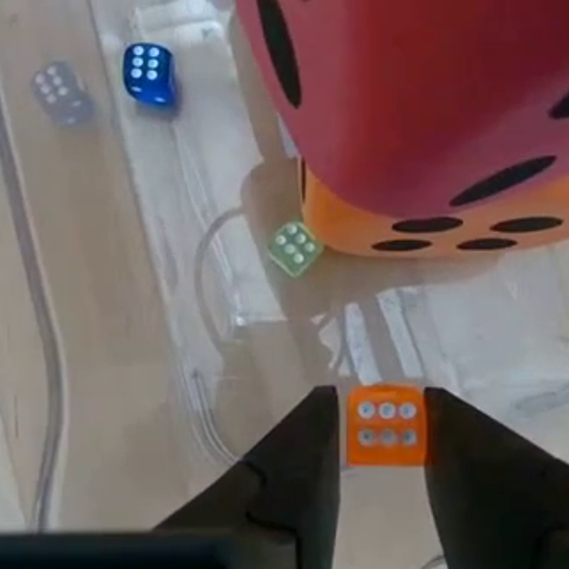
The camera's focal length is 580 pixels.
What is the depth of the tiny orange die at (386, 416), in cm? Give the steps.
Real span ≈ 1.4 cm
Edge pixels: (386, 386), (386, 465)
Span in pixels = 465 - 386 = 79 px
Depth = focal length · real span / span in pixels = 580 · 1.4 / 79 = 10.3 cm
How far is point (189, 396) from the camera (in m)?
0.183
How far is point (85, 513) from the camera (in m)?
0.177
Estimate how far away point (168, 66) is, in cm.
18.7
